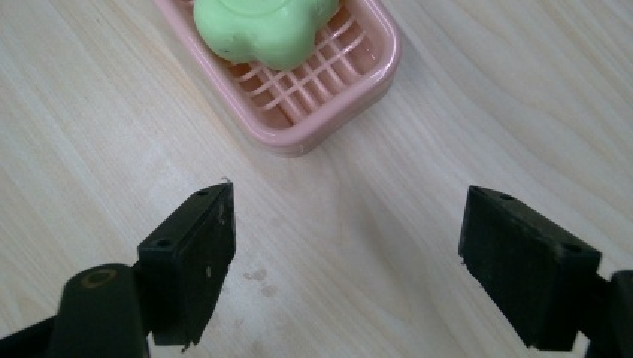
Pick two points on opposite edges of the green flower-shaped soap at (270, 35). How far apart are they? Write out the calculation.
Physical size ≈ 4.9 cm
Endpoints: (200, 35), (314, 35)
Size in the image = 314 - 200 = 114 px
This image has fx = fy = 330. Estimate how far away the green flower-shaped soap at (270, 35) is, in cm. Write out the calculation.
Depth = focal length × physical size / size in the image = 330 × 4.9 / 114 = 14.2 cm
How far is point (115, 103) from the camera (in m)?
0.188
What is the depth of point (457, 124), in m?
0.176
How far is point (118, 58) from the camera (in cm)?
18.8
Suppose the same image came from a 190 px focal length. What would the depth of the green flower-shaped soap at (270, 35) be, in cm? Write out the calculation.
Depth = focal length × physical size / size in the image = 190 × 4.9 / 114 = 8.2 cm
